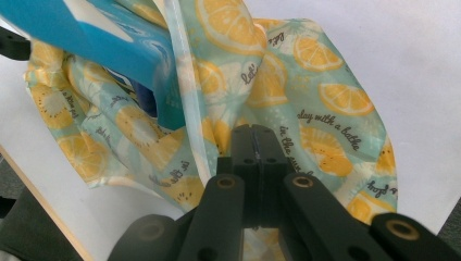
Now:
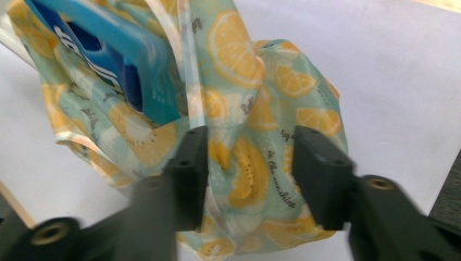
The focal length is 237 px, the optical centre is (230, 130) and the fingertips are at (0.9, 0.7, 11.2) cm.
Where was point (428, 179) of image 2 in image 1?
[449, 184]
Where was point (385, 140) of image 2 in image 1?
[405, 140]
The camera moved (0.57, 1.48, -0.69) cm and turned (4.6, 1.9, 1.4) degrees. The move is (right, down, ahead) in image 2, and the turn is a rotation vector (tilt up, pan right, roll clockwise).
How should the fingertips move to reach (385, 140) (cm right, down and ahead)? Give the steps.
Match in image 1: (405, 140)
Lens distortion: small, but there's too little parallax to triangulate reliably
Depth ≈ 25.1 cm
Right of the camera ≈ 16.6 cm
Down from the camera ≈ 1.1 cm
Offset = (right, down, depth) - fingertips = (16.6, 1.1, 25.1) - (0.9, 0.7, 11.2) = (15.7, 0.4, 13.9) cm
Between the fingers? no
